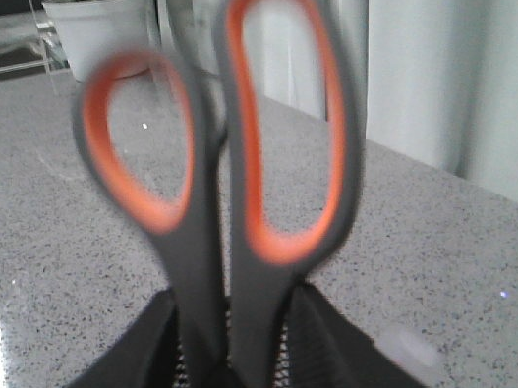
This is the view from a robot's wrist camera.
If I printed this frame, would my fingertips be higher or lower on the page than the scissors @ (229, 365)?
Higher.
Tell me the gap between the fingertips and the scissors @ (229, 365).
0.012 metres.
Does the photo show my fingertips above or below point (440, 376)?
Above.
